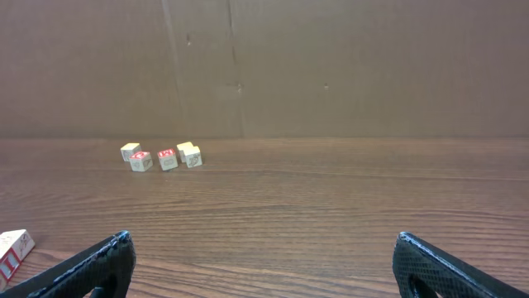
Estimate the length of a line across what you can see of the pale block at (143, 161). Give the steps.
Actual size ≈ 4.2 cm
Endpoints: (130, 161), (152, 161)
Apparent size = 152 − 130 = 22 px
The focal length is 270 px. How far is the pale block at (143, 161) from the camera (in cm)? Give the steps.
Distance = focal length × actual size ÷ apparent size = 270 × 4.2 ÷ 22 = 51.5 cm
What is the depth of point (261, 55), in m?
0.566
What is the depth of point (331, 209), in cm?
39.1
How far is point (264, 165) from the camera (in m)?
0.525
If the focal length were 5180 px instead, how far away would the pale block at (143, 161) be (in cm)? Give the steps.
Distance = focal length × actual size ÷ apparent size = 5180 × 4.2 ÷ 22 = 988.9 cm
